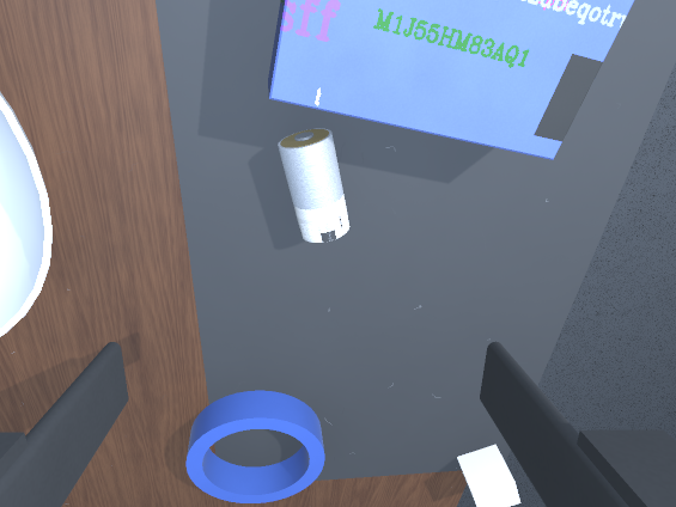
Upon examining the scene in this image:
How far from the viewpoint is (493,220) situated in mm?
267

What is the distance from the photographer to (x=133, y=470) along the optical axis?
13.12 inches

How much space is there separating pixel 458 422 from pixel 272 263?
20.9 centimetres

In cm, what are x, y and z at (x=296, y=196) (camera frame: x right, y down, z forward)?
(-2.0, -2.7, 21.9)

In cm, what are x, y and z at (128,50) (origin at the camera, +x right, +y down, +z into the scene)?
(-9.1, -8.8, 19.6)

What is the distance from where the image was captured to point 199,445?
29.3 cm

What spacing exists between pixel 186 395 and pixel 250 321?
7.9cm

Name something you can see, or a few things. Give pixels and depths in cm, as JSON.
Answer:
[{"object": "cube", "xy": [488, 480], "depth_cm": 35.5}, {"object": "battery", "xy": [315, 184], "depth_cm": 21.2}, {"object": "box", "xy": [452, 40], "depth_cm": 17.6}]

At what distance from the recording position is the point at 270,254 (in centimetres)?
25.6

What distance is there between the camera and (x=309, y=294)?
10.79 inches

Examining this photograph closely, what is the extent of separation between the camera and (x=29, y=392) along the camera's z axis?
0.281 metres

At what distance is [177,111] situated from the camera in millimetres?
211

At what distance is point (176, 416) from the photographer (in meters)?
0.311
